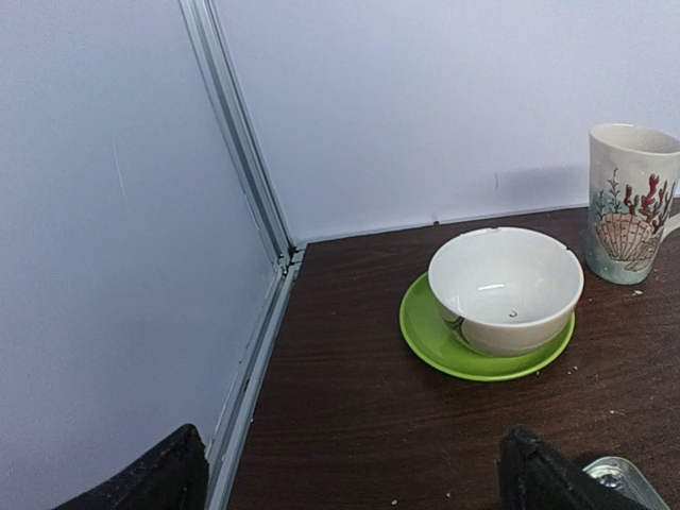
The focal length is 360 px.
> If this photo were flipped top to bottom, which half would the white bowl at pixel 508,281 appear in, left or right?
Right
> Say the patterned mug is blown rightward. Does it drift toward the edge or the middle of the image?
The edge
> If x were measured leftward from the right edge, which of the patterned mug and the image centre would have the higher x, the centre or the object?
The centre
